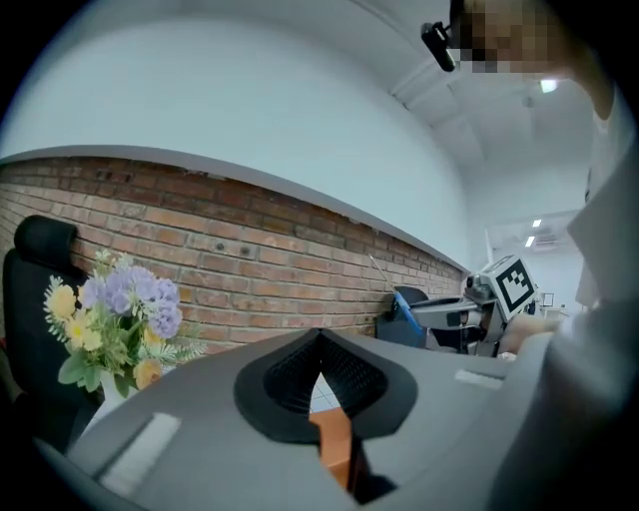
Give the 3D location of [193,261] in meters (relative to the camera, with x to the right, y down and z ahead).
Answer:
(-0.406, 0.024, 0.405)

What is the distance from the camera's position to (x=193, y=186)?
40.6cm

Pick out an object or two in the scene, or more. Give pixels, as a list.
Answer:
- box (333,444)

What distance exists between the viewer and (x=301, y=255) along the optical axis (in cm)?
58.0

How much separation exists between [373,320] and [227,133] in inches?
39.63

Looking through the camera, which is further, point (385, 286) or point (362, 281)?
point (385, 286)

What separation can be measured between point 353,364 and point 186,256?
555mm

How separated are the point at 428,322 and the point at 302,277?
456 millimetres

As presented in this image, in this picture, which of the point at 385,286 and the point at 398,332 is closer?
the point at 398,332

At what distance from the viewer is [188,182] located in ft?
1.304

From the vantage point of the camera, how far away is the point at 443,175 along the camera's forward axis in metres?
1.147

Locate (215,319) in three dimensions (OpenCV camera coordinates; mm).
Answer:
(-345, 218, 422)

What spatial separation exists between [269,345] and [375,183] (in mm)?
708

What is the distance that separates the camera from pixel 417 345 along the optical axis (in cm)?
69.2

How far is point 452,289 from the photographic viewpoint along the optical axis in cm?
139.0

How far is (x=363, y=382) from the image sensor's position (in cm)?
6.1

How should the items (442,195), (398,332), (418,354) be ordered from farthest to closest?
(442,195) > (398,332) > (418,354)

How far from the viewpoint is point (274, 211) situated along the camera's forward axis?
1.767ft
